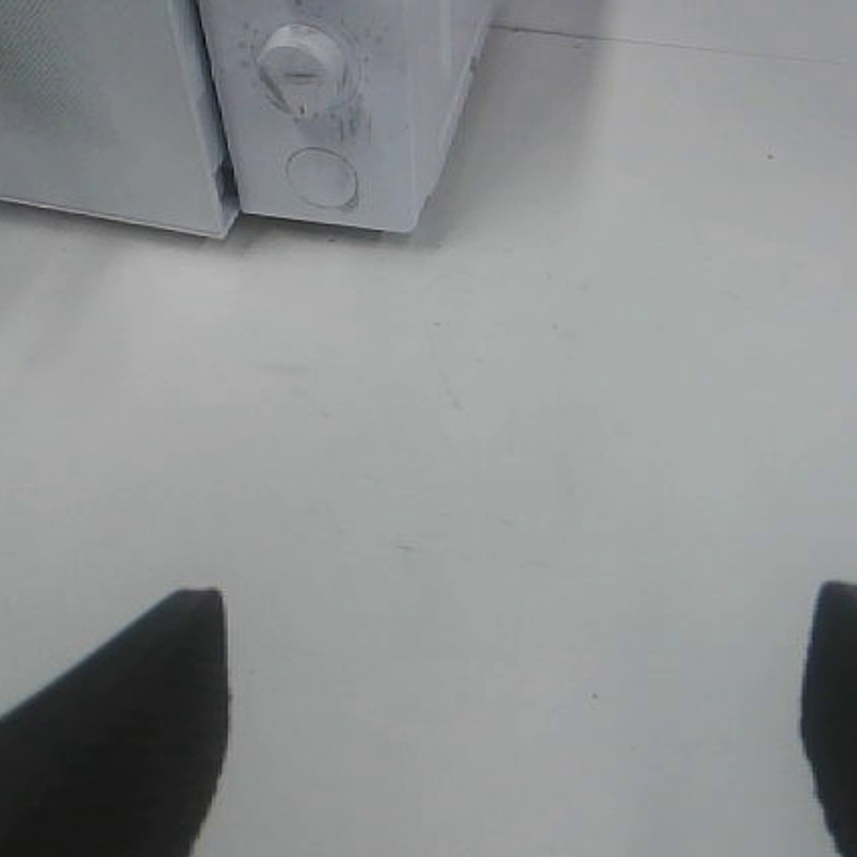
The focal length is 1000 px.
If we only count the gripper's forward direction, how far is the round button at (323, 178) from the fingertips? about 407 mm
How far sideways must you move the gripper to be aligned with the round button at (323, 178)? 88 mm to the left
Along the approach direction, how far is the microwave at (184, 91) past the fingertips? about 396 mm
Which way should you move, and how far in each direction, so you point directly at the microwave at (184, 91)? 148 mm to the left, then 37 mm up
